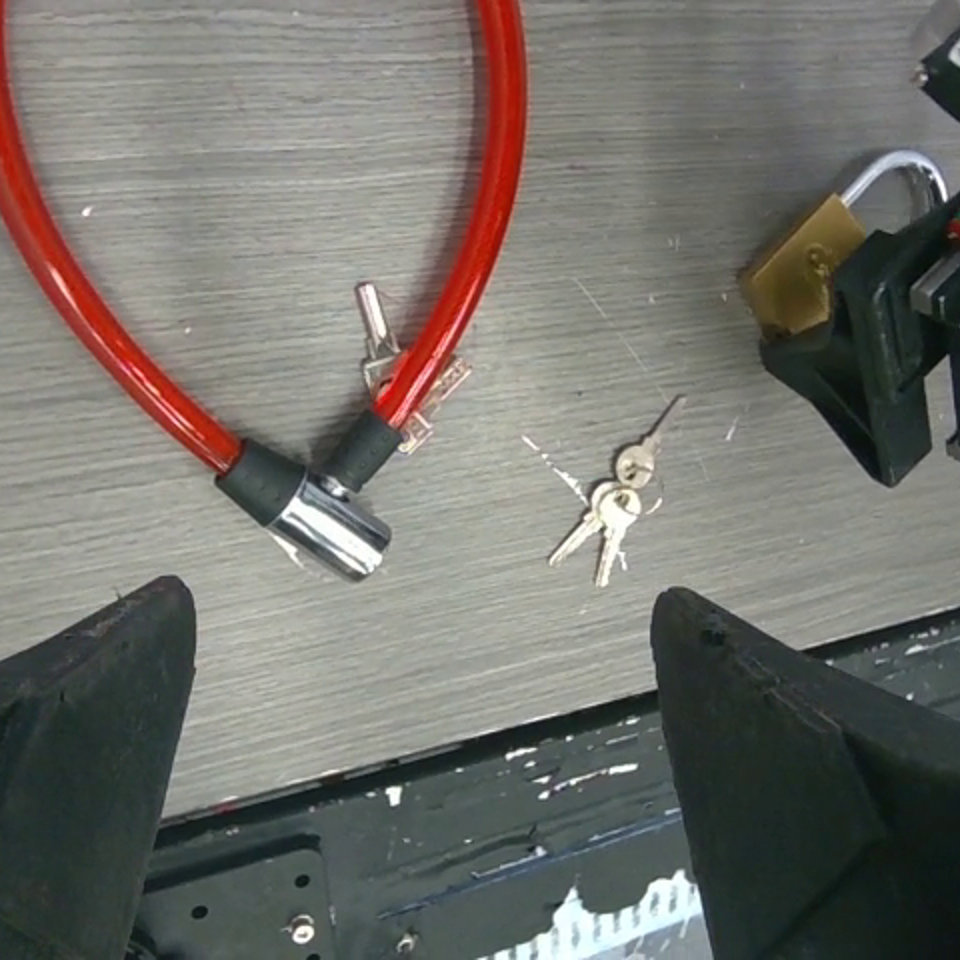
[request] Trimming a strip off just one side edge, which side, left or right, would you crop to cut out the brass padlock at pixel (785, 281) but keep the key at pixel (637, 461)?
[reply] right
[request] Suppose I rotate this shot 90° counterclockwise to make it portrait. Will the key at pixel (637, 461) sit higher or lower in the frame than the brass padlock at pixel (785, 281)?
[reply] lower
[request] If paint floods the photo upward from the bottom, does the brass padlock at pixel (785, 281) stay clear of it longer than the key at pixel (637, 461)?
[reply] yes
